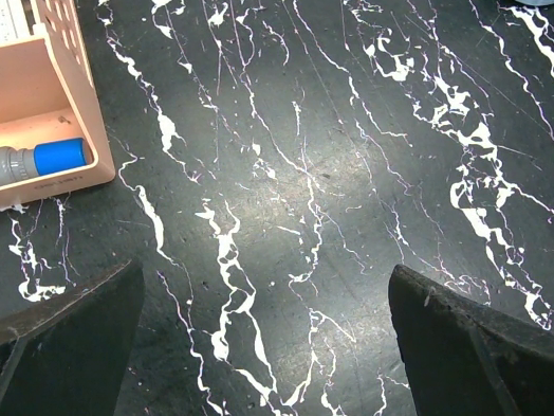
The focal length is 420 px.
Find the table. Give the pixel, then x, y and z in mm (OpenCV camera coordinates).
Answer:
[309, 175], at (24, -25, 318)

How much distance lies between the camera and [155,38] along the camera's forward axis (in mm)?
321

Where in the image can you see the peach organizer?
(56,80)

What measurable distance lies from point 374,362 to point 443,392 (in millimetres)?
215

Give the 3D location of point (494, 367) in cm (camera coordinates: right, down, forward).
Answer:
(4.1, 3.0, 7.8)

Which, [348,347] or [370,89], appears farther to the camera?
[370,89]

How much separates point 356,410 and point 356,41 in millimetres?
283

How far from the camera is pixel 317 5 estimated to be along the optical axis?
34.0 cm

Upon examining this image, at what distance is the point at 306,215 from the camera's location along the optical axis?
31.3cm

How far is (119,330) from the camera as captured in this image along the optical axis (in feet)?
0.410

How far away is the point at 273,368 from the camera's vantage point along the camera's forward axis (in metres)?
0.294

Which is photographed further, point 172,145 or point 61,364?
point 172,145

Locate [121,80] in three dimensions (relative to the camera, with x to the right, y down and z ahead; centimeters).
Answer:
(-11.8, -9.6, 31.3)

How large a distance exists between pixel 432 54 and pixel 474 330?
0.311 meters

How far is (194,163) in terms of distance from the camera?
30.9 centimetres

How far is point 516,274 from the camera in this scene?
0.324 m

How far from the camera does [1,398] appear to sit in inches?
2.76

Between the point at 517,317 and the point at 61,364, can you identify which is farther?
the point at 517,317
